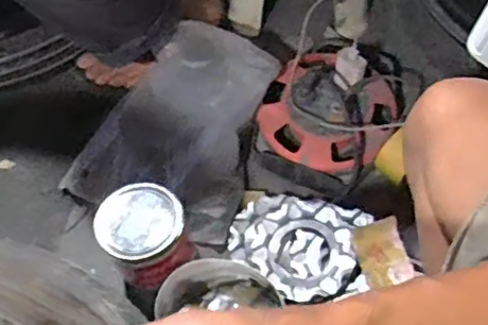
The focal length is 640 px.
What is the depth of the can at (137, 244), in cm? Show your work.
Opposite edges: (113, 191), (173, 272)
Physical size ≈ 13.1 cm
Size in pixels = √((173 - 113)² + (272 - 191)²) = 101 px
Depth = focal length · physical size / size in pixels = 640 · 13.1 / 101 = 83.0 cm
